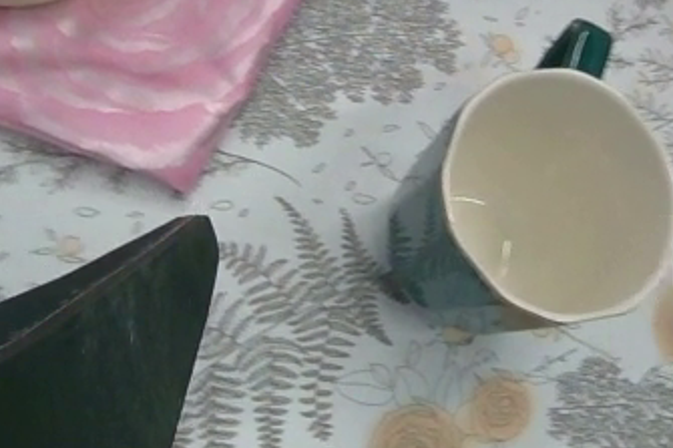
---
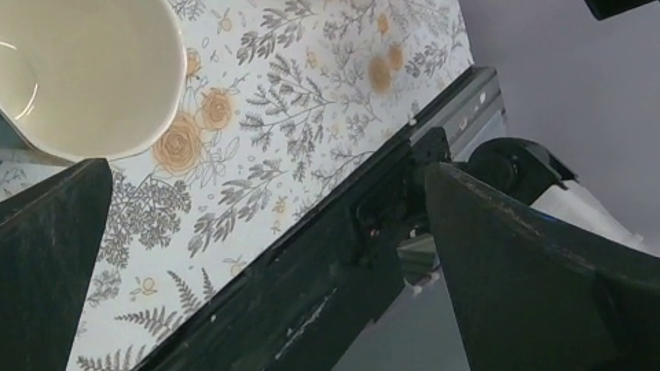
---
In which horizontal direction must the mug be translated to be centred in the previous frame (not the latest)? left
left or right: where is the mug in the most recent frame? left
